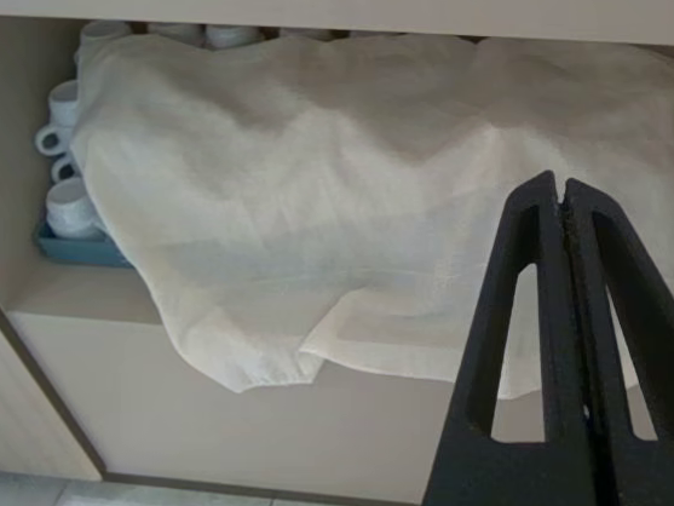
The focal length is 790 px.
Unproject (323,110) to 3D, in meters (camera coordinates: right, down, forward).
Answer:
(-0.009, -0.152, 0.856)

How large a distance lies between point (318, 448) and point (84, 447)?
34.4 centimetres

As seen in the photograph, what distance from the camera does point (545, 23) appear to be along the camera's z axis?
0.562m

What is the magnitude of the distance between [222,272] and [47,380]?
1.011ft

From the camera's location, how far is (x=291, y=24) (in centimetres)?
62.9

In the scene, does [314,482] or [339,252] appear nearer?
[339,252]

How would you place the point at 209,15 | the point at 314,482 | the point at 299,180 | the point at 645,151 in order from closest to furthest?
the point at 209,15 → the point at 645,151 → the point at 299,180 → the point at 314,482

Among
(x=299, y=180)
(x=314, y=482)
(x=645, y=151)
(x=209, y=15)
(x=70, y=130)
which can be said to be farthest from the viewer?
(x=314, y=482)

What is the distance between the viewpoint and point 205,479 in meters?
1.212

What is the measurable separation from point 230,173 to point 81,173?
181 mm

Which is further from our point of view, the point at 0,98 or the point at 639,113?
the point at 0,98

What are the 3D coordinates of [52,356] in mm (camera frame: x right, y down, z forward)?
(-338, 126, 1058)

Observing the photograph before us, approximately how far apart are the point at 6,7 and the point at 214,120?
0.885ft

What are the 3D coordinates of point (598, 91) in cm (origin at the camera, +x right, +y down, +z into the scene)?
(28.2, -17.5, 80.9)

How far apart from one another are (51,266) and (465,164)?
0.548 m

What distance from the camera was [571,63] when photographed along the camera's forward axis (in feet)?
2.729

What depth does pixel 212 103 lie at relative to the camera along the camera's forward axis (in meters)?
0.936

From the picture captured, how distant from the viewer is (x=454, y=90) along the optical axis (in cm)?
85.2

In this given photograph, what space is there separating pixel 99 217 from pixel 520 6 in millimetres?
631

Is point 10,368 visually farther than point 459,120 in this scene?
Yes

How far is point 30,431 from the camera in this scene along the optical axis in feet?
3.880

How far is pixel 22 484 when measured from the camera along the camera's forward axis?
4.297ft

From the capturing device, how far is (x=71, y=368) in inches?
42.17
